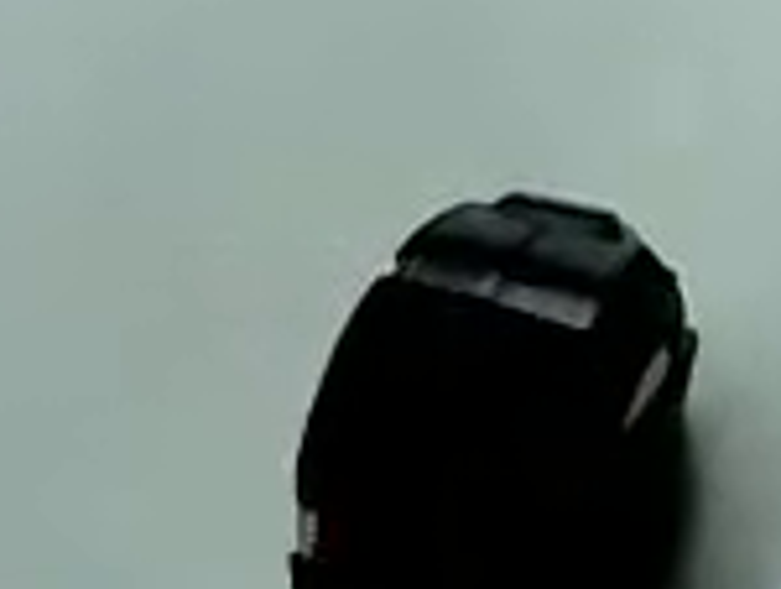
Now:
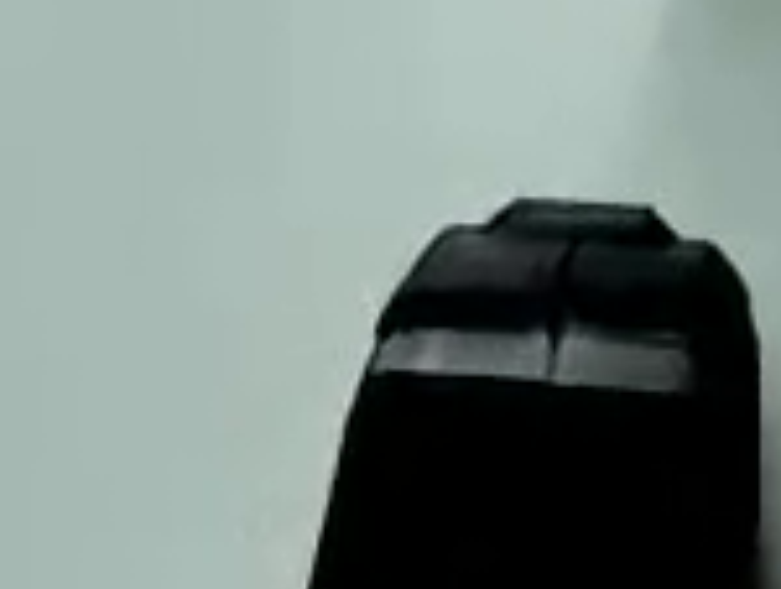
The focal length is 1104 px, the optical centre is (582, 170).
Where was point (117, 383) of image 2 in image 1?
[226, 312]
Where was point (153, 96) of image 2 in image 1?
[306, 98]
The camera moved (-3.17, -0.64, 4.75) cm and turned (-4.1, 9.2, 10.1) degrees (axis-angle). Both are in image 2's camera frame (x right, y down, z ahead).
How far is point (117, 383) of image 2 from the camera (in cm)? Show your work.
Match in image 1: (226, 312)
Lens distortion: too large to triangulate
Depth by eye: about 20.3 cm
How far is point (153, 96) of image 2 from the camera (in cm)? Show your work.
Match in image 1: (306, 98)
Lens distortion: too large to triangulate
Depth by eye: about 25.2 cm
